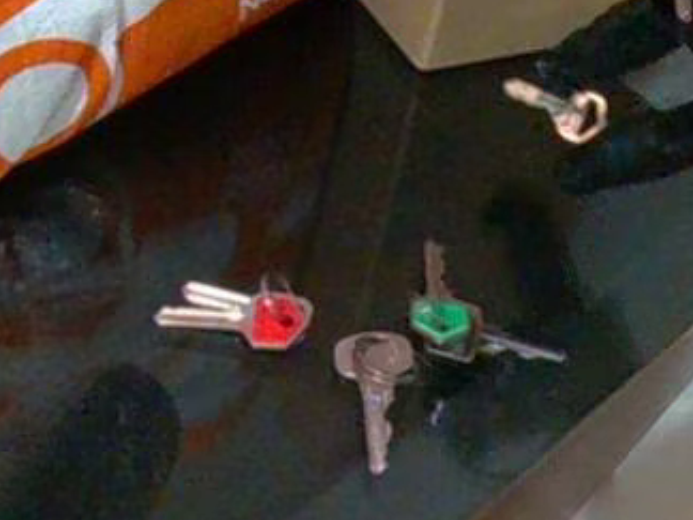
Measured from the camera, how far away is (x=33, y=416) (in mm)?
82

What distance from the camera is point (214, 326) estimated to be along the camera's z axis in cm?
29.8

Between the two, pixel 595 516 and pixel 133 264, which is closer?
pixel 133 264

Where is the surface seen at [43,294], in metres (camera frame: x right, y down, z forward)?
(-0.104, 0.012, 0.302)

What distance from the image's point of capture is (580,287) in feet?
1.120

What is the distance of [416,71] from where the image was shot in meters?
0.411

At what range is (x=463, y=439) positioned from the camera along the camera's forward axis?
0.948 feet

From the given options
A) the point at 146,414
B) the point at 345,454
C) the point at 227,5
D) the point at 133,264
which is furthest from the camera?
the point at 227,5

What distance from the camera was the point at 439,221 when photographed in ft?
1.150

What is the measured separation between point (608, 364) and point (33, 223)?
0.716 ft

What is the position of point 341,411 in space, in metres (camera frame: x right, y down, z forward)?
(-0.002, 0.051, 0.288)

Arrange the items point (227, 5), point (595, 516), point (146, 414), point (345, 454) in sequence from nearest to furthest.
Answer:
point (146, 414), point (345, 454), point (227, 5), point (595, 516)

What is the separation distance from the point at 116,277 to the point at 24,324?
0.035m

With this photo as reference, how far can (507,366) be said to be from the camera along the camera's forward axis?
0.310 metres

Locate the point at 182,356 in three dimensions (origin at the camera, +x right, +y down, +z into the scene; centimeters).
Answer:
(-5.5, 3.3, 29.3)

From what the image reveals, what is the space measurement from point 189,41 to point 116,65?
3.5 cm

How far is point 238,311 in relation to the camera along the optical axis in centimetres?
30.0

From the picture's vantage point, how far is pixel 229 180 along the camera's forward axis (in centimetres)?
34.8

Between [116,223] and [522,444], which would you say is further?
[116,223]

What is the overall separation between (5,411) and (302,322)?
10.1cm

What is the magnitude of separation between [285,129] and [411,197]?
2.42 inches

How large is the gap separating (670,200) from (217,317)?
211 mm

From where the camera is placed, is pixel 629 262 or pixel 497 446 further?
pixel 629 262
